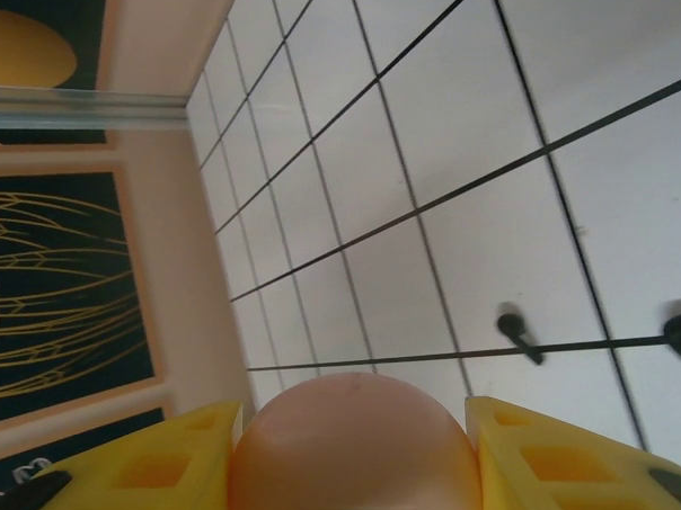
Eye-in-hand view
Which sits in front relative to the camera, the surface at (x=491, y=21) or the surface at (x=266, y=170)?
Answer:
Going with the surface at (x=491, y=21).
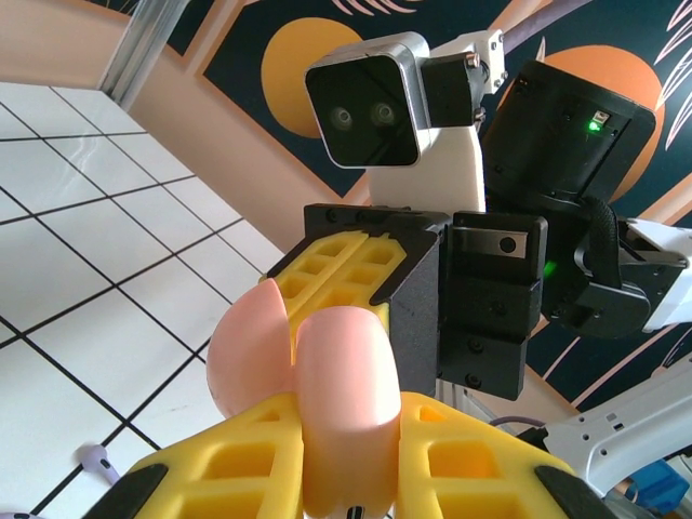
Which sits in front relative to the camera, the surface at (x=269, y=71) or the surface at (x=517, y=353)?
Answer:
Going with the surface at (x=517, y=353).
